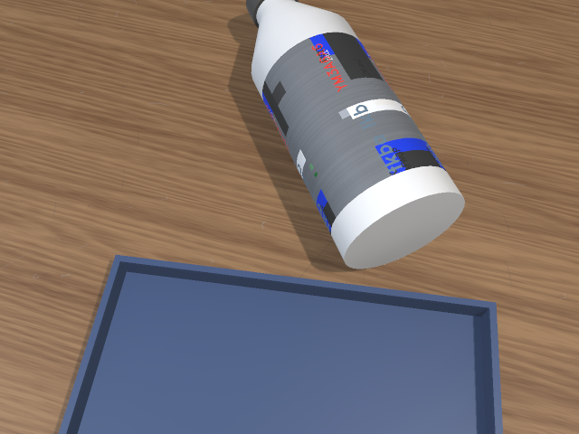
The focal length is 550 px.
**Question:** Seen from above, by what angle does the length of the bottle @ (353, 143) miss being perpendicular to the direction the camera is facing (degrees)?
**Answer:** 68 degrees

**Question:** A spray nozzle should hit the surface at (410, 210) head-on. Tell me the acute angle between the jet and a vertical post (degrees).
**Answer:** 90 degrees

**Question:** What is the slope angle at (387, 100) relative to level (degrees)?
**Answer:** 30 degrees

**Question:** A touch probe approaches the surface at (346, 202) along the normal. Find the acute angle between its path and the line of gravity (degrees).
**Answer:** 53 degrees

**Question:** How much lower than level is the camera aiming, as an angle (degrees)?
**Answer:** 61 degrees

